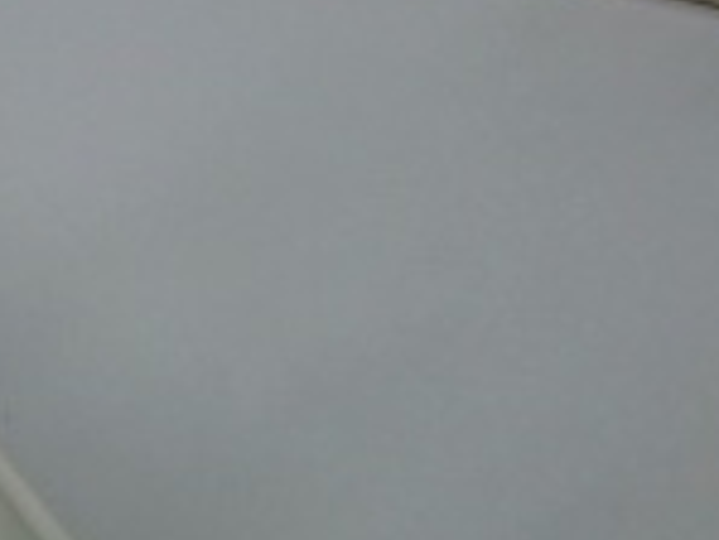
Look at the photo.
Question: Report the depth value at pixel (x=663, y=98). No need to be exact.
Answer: Looks like 34 cm.

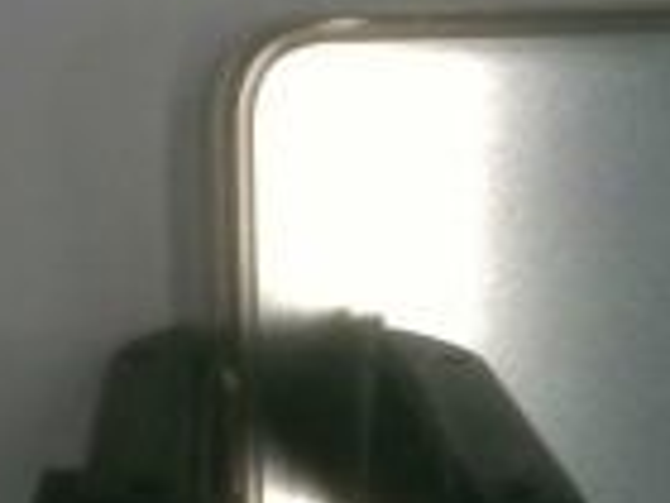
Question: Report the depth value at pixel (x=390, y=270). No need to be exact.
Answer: Looks like 11 cm.

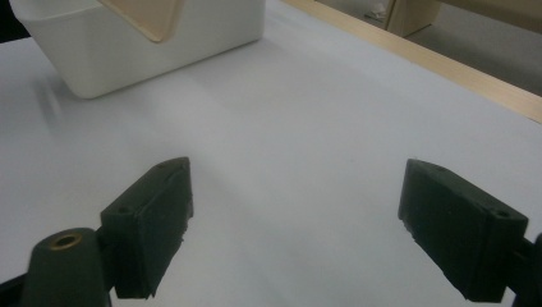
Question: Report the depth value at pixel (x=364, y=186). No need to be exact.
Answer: Looks like 24 cm.

